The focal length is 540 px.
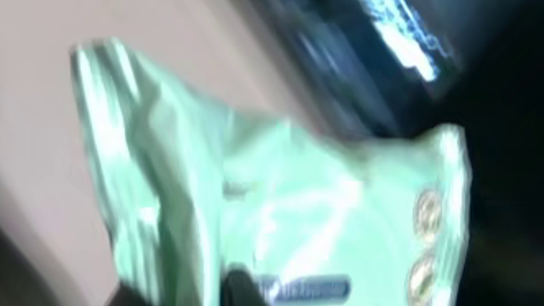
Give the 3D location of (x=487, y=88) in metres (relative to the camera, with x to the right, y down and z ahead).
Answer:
(0.207, -0.065, 0.564)

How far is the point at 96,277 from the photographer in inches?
23.76

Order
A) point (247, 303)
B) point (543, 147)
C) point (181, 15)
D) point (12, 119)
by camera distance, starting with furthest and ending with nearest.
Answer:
point (543, 147)
point (12, 119)
point (181, 15)
point (247, 303)

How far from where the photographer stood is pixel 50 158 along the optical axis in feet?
1.812

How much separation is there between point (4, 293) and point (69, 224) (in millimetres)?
105

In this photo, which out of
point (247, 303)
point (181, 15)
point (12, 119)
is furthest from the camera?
point (12, 119)

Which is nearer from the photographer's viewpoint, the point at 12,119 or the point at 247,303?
the point at 247,303

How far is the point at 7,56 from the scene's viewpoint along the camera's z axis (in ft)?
1.680

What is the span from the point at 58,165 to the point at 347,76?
320mm

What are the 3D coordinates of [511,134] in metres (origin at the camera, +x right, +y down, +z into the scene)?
(0.234, -0.021, 0.581)

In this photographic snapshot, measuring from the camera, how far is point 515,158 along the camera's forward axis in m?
0.590

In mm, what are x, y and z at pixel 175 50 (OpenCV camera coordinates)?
(-95, -100, 510)

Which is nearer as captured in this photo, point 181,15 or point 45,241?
point 181,15

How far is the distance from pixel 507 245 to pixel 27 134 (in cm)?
52.6

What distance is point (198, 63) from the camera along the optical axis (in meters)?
0.514

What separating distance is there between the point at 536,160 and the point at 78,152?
46.9cm

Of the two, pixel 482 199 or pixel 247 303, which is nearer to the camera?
pixel 247 303

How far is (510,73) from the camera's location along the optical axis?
0.559 meters

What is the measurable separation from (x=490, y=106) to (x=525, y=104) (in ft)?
0.103

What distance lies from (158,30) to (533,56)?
14.16 inches

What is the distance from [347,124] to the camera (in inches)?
22.74

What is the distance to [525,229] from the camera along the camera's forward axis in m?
0.617

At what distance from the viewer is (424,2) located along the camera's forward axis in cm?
53.6
